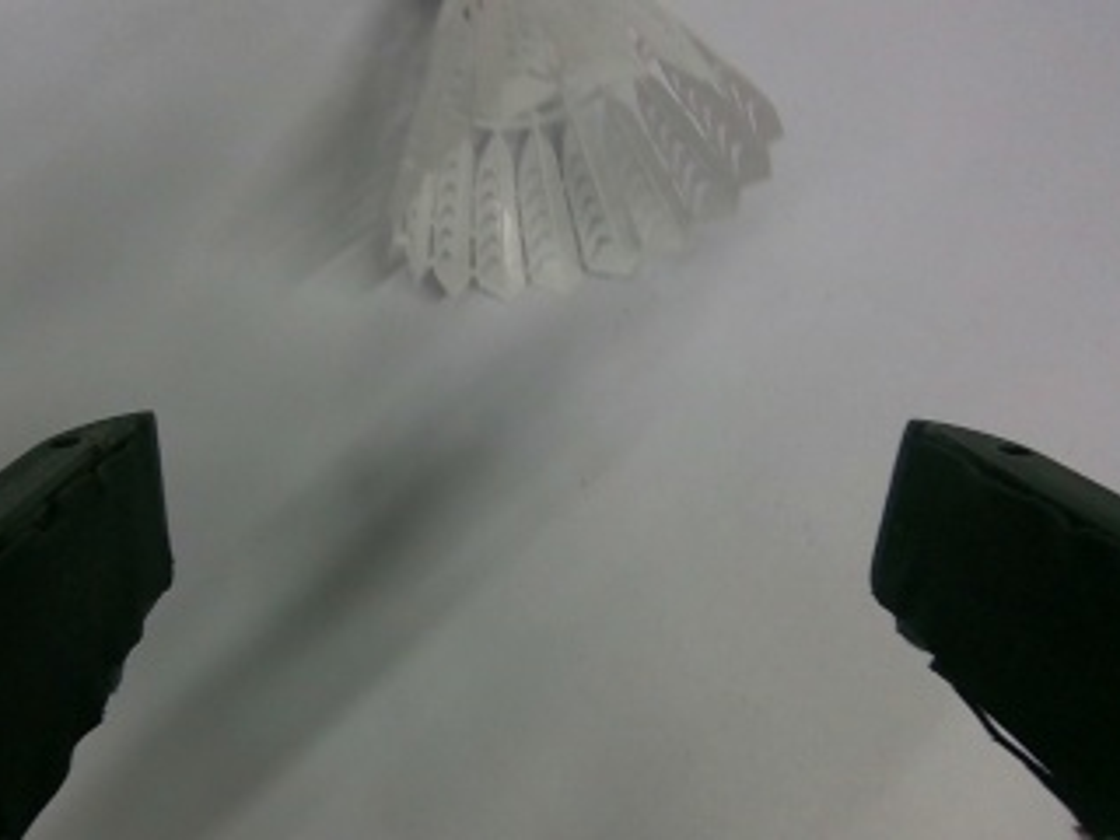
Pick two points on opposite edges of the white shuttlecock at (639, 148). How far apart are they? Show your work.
Actual span ≈ 7.6 cm
Opposite edges: (407, 148), (768, 148)
Span in pixels = 768 - 407 = 361 px
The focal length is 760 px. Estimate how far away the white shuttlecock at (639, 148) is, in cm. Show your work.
Distance = focal length × actual span / span in pixels = 760 × 7.6 / 361 = 16.0 cm
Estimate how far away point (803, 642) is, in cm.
16.3
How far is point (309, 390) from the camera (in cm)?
14.5
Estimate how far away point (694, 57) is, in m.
0.156
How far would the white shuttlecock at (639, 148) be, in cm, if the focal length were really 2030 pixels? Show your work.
Distance = focal length × actual span / span in pixels = 2030 × 7.6 / 361 = 42.7 cm
